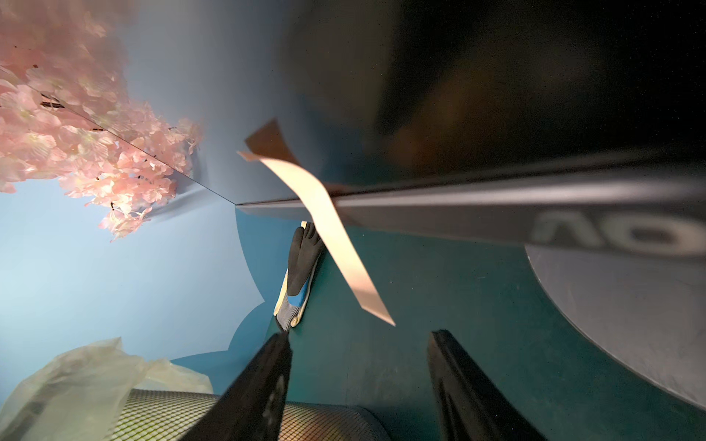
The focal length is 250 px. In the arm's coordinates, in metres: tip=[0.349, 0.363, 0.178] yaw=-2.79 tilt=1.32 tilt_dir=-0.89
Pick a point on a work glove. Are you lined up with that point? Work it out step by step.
Work glove: at (300, 274)
Going straight down, the gripper lands at: (545, 385)
Gap right in the picture ≈ -0.365 m
Gap up in the picture ≈ 0.205 m
Picture right, in the arm's axes = (cos(yaw), sin(yaw)) = (cos(-2.79), sin(-2.79)) = (-0.939, -0.344)
Picture up, in the arm's axes = (-sin(yaw), cos(yaw)) = (0.344, -0.939)
Move = gap right · picture right + gap up · picture up = -0.365 · (-0.939, -0.344) + 0.205 · (0.344, -0.939) = (0.413, -0.067) m
Goal = tip + move = (0.349, 0.363) + (0.413, -0.067) = (0.762, 0.296) m
Length of the move = √(0.413² + (-0.067)²) = 0.418 m
Lined up (within 0.02 m)? 0.418 ≥ 0.02, so no
